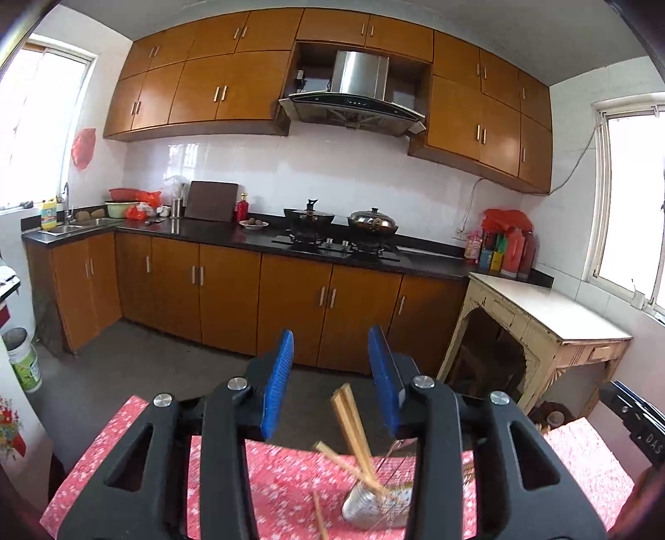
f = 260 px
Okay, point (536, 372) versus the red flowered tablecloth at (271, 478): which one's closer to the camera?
The red flowered tablecloth at (271, 478).
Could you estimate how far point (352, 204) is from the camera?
1.71 meters.
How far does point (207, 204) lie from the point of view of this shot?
1.64 meters.
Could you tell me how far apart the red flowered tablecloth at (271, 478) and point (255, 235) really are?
1.30 meters.
